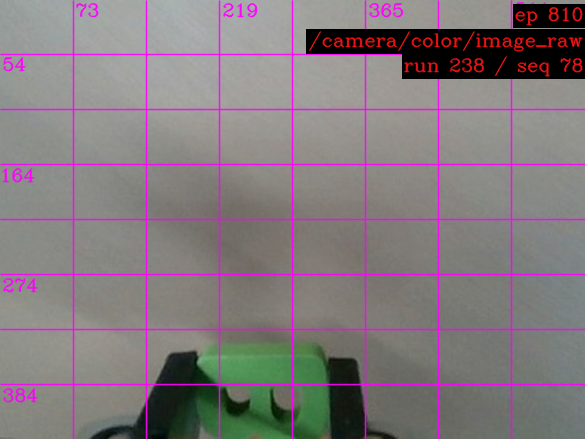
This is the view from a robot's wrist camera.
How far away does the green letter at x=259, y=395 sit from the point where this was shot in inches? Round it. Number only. 6
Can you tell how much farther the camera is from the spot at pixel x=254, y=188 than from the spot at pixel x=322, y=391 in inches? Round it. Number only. 1
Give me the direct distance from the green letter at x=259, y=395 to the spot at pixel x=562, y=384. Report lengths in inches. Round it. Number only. 4
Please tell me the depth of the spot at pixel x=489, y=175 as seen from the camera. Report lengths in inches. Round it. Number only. 7
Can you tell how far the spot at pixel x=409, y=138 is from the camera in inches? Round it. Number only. 7
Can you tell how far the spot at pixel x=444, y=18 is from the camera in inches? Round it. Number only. 7
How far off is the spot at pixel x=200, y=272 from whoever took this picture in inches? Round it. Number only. 7
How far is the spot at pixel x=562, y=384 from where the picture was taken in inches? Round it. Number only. 8
